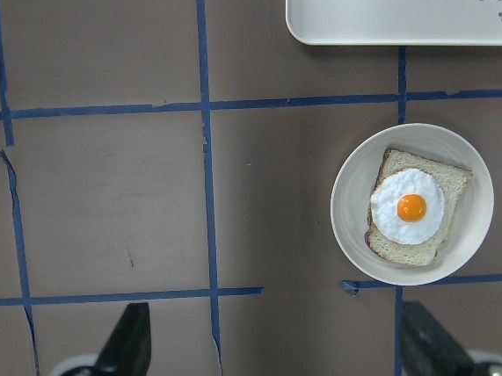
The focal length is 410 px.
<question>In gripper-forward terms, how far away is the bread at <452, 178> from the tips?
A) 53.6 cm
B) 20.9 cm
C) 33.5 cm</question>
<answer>C)</answer>
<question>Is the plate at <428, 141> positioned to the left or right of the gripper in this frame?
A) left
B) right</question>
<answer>B)</answer>
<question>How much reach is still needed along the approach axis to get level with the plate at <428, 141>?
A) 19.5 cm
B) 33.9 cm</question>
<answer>B)</answer>
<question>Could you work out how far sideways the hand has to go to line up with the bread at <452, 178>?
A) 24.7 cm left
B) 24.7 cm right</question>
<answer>B)</answer>
